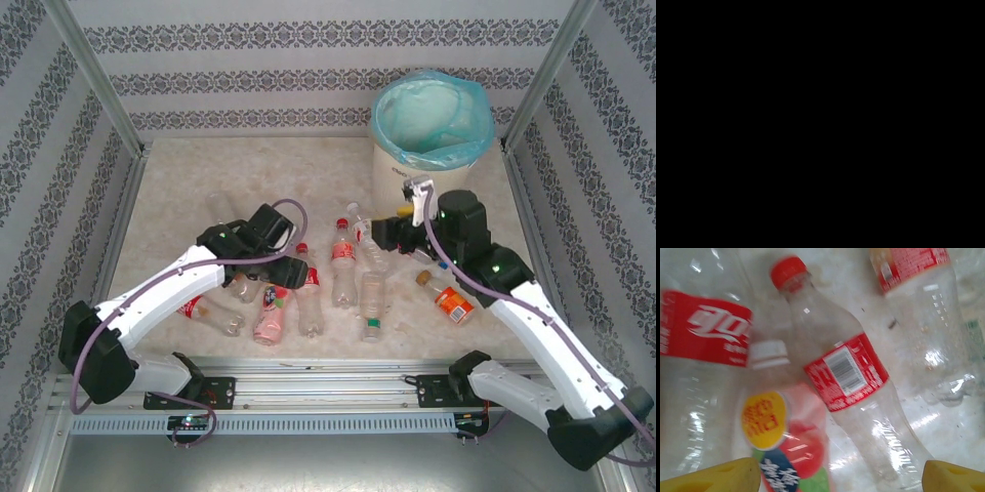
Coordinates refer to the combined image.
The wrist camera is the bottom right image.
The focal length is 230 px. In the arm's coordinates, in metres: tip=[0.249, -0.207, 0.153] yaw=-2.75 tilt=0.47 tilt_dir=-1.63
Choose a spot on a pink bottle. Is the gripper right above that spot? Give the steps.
Pink bottle: at (789, 461)
Where the gripper would land: (818, 427)
Gap right in the picture ≈ -0.021 m
Gap up in the picture ≈ -0.023 m
Picture right, in the arm's axes = (cos(yaw), sin(yaw)) = (cos(-2.75), sin(-2.75)) = (-0.924, -0.382)
Picture up, in the arm's axes = (-sin(yaw), cos(yaw)) = (0.382, -0.924)
Move = gap right × picture right + gap up × picture up = -0.021 × (-0.924, -0.382) + (-0.023) × (0.382, -0.924) = (0.011, 0.029) m
Goal = tip + move = (0.249, -0.207) + (0.011, 0.029) = (0.260, -0.178) m
Length of the move = √(0.011² + 0.029²) = 0.031 m
Lined up (within 0.02 m)? 0.031 ≥ 0.02, so no
